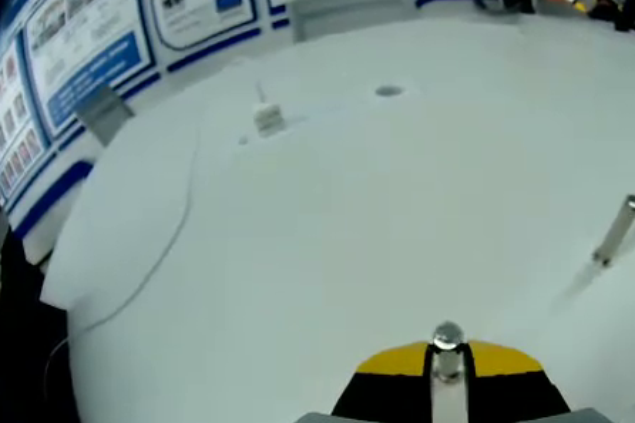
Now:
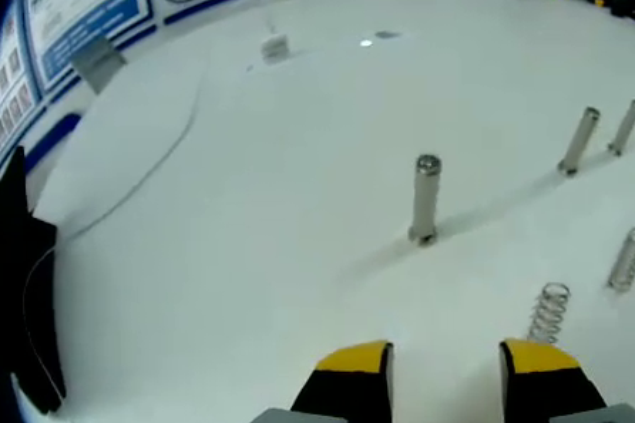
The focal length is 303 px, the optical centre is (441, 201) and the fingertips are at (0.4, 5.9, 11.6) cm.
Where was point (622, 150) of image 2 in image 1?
out of view
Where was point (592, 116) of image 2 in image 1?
[633, 205]
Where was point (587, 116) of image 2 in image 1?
[627, 205]
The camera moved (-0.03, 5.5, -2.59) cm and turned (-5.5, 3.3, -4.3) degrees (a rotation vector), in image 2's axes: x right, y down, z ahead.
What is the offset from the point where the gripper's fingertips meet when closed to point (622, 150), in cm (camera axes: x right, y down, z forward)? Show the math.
In image 1: out of view, so can't triangulate
Depth ≈ 25.8 cm
Right of the camera ≈ 18.0 cm
Down from the camera ≈ -5.1 cm
Offset = (right, down, depth) - fingertips = (18.0, -5.1, 25.8) - (0.4, 5.9, 11.6) = (17.6, -11.0, 14.2) cm
If I closed now, would that point be between the fingertips? no
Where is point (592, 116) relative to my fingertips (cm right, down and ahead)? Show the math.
In image 1: (633, 205)
Lens distortion: too large to triangulate
Depth ≈ 18.6 cm
Right of the camera ≈ 10.6 cm
Down from the camera ≈ -6.0 cm
Offset = (right, down, depth) - fingertips = (10.6, -6.0, 18.6) - (0.4, 5.9, 11.6) = (10.2, -11.9, 7.0) cm
If I closed now, would that point be between the fingertips? no
